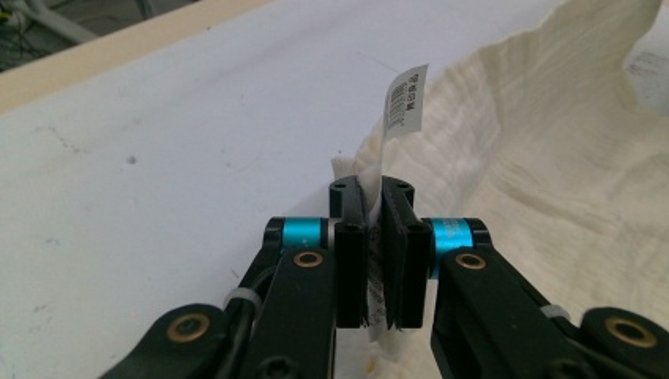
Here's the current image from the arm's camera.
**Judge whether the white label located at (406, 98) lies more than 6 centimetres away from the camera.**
yes

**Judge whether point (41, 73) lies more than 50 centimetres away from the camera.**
no

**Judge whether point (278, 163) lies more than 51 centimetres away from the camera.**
no

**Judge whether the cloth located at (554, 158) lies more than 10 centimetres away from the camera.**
yes

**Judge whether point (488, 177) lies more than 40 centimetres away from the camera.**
no

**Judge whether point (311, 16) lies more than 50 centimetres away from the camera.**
no

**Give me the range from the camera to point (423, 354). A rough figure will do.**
It's 15 centimetres away.

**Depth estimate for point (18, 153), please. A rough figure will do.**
Somewhere near 20 centimetres.

